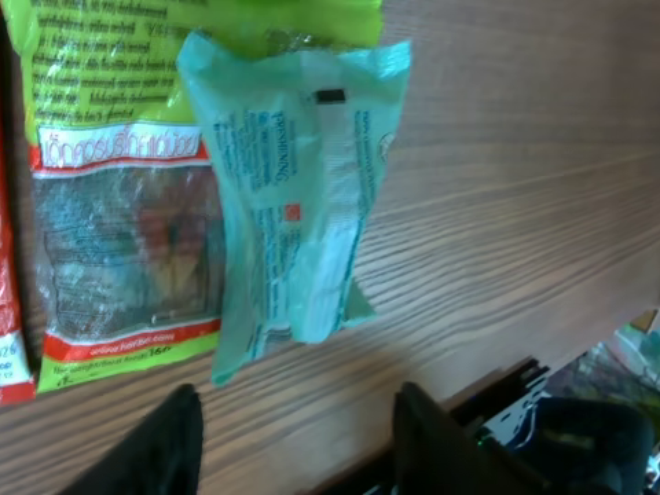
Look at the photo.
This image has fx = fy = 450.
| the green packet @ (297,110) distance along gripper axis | 2.7 inches |
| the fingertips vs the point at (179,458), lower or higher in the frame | Higher |
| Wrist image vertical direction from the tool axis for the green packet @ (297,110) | Up |
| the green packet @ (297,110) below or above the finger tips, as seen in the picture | Above |
